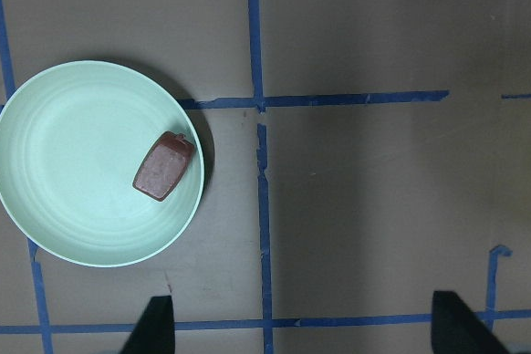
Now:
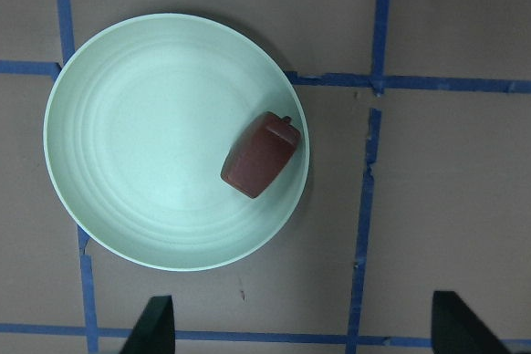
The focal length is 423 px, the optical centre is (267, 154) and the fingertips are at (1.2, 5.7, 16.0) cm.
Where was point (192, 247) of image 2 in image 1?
[121, 248]
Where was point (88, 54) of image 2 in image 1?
[23, 96]
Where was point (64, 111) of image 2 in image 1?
[8, 143]
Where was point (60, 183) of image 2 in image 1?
[9, 203]
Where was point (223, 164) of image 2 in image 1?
[134, 176]
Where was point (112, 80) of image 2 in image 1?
[46, 116]
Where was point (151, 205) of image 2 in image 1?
[85, 215]
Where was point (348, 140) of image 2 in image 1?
[242, 150]
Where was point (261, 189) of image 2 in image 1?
[166, 193]
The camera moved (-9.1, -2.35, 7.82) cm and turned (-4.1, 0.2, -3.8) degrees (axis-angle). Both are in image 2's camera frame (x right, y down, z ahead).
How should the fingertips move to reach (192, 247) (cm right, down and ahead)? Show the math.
In image 1: (121, 248)
Lens distortion: small
With the camera's turn undone = (121, 248) rotated by (4.1, -0.2, 3.8) degrees = (116, 207)
Parallax in x = 116 - 192 = -76 px
Pixels from centre = 116 - 267 = -151 px
Depth = (focal length × move right - pixels from centre × move ahead) / parallax = (423 × (-9.1) - (-151) × 7.82) / (-76) = (-3849.3 - (-1180.82)) / (-76) = -2668.48 / (-76) = 35.1 cm
Right of the camera = (x - centre x) × depth / focal length = (192 - 267) × 35.1 / 423 = -6.2 cm
Down from the camera = (y - centre y) × depth / focal length = (247 - 154) × 35.1 / 423 = 7.7 cm
From the fingertips = (right, down, depth) - fingertips = (-6.2, 7.7, 35.1) - (1.2, 5.7, 16.0) = (-7.4, 2.0, 19.1) cm
Between the fingers? no
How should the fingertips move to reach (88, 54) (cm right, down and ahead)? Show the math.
In image 1: (23, 96)
Lens distortion: small
With the camera's turn undone = (23, 96) rotated by (4.1, -0.2, 3.8) degrees = (23, 48)
Parallax in x = 23 - 88 = -65 px
Pixels from centre = 23 - 267 = -244 px
Depth = (focal length × move right - pixels from centre × move ahead) / parallax = (423 × (-9.1) - (-244) × 7.82) / (-65) = (-3849.3 - (-1908.08)) / (-65) = -1941.22 / (-65) = 29.9 cm
Right of the camera = (x - centre x) × depth / focal length = (88 - 267) × 29.9 / 423 = -12.7 cm
Down from the camera = (y - centre y) × depth / focal length = (54 - 154) × 29.9 / 423 = -7.1 cm
From the fingertips = (right, down, depth) - fingertips = (-12.7, -7.1, 29.9) - (1.2, 5.7, 16.0) = (-13.9, -12.8, 13.9) cm
Between the fingers? no
